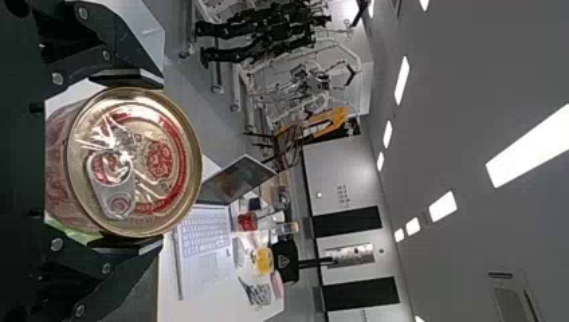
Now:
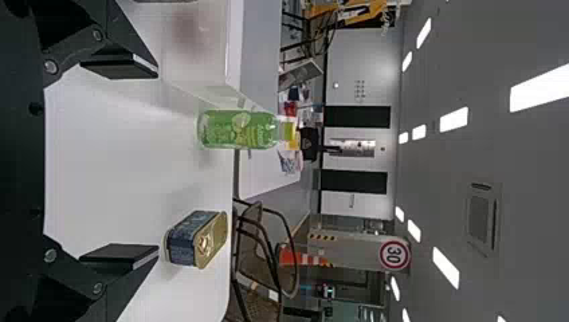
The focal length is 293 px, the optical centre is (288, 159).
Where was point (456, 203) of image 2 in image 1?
[482, 301]
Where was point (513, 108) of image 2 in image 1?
[496, 183]
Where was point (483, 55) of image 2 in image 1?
[447, 141]
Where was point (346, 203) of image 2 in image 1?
[359, 320]
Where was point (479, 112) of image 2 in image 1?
[466, 193]
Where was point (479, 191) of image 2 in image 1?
[501, 281]
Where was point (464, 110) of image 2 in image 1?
[450, 195]
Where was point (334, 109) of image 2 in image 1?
[322, 218]
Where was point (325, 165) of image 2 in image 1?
[325, 281]
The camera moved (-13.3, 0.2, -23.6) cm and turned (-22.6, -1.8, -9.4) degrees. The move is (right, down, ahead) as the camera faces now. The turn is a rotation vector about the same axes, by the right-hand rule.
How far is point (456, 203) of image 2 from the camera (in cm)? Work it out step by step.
Match in image 1: (482, 301)
Lens distortion: small
With the camera's turn undone = (482, 301) rotated by (22.6, 1.8, 9.4) degrees = (457, 204)
Parallax in x = 457 − 456 = 1 px, too small to triangulate
Depth by eye ≈ 397.6 cm
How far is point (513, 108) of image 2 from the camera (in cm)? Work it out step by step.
Match in image 1: (496, 183)
Lens distortion: small
With the camera's turn undone = (496, 183) rotated by (22.6, 1.8, 9.4) degrees = (518, 101)
Parallax in y = 101 − 108 = -7 px, too small to triangulate
Depth by eye ≈ 286.0 cm
